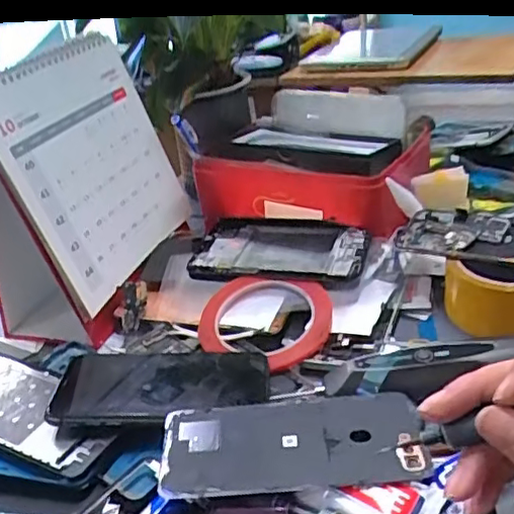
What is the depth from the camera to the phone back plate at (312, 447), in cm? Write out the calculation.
Edges: (159, 472), (429, 451)
Actual size across the line of sight ~ 16.0 cm
Size in the image = sqrt((429 - 159)**2 + (472 - 451)**2) = 271 px
Focal length ~ 610 px
Distance from the camera = focal length * actual size / size in the image = 610 * 16.0 / 271 = 36.0 cm
